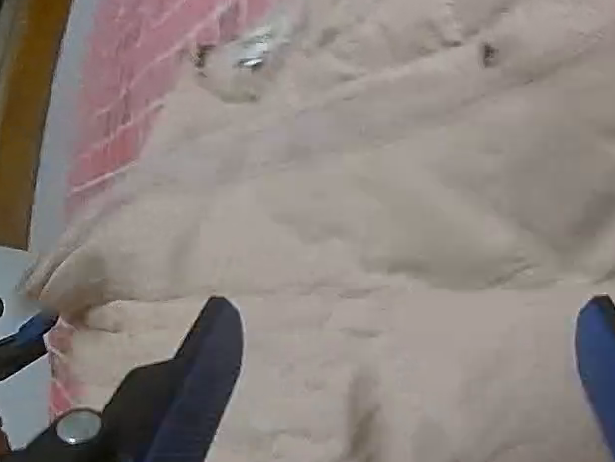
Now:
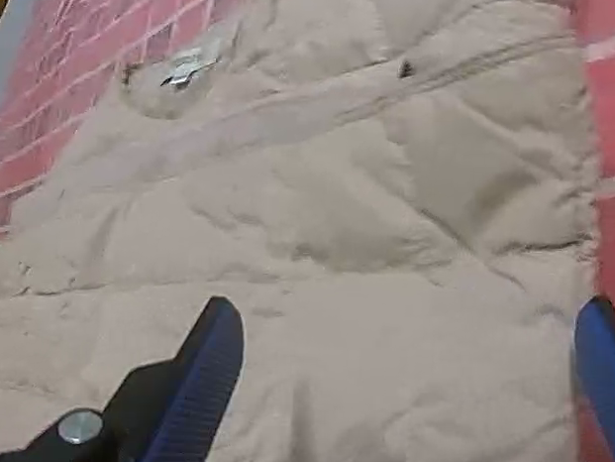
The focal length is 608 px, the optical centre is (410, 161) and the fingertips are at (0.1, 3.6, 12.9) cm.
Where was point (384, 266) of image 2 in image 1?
[485, 284]
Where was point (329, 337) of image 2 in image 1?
[427, 356]
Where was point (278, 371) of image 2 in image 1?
[380, 392]
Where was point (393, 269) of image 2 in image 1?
[494, 286]
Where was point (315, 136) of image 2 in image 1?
[396, 137]
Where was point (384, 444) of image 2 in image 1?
out of view
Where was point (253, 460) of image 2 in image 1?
out of view
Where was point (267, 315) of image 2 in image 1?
[364, 335]
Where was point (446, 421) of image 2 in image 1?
[550, 451]
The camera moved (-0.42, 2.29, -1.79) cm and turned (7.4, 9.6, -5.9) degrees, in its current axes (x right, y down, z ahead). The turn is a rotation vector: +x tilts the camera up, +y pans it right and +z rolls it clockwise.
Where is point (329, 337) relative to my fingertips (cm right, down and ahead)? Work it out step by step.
Match in image 1: (427, 356)
Lens distortion: small
With the camera's turn undone = (427, 356) rotated by (-7.4, -9.6, 5.9) degrees = (297, 445)
Parallax in y = 445 - 337 = 108 px
Pixels from centre = 445 - 161 = 284 px
Depth = (focal length * move down - pixels from centre * move ahead) / parallax = (608 * 2.29 - 284 * (-1.79)) / 108 = (1392.32 - (-508.36)) / 108 = 1900.68 / 108 = 17.6 cm
Right of the camera ≈ -2.4 cm
Down from the camera ≈ 5.3 cm
From the fingertips = (right, down, depth) - fingertips = (-2.4, 5.3, 17.6) - (0.1, 3.6, 12.9) = (-2.5, 1.7, 4.7) cm
Between the fingers? no
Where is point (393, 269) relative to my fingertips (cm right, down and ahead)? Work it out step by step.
Match in image 1: (494, 286)
Lens distortion: small
With the camera's turn undone = (494, 286) rotated by (-7.4, -9.6, 5.9) degrees = (375, 372)
Parallax in y = 372 - 269 = 103 px
Pixels from centre = 372 - 161 = 211 px
Depth = (focal length * move down - pixels from centre * move ahead) / parallax = (608 * 2.29 - 211 * (-1.79)) / 103 = (1392.32 - (-377.69)) / 103 = 1770.01 / 103 = 17.2 cm
Right of the camera = (x - centre x) * depth / focal length = (393 - 410) * 17.2 / 608 = -0.5 cm
Down from the camera = (y - centre y) * depth / focal length = (269 - 161) * 17.2 / 608 = 3.1 cm
From the fingertips = (right, down, depth) - fingertips = (-0.5, 3.1, 17.2) - (0.1, 3.6, 12.9) = (-0.6, -0.5, 4.3) cm
Between the fingers? no
